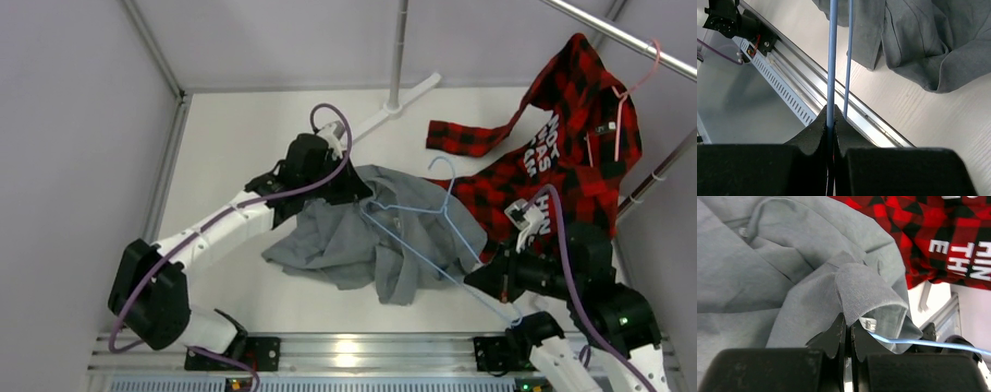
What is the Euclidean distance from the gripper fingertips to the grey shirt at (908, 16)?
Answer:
17.3 cm
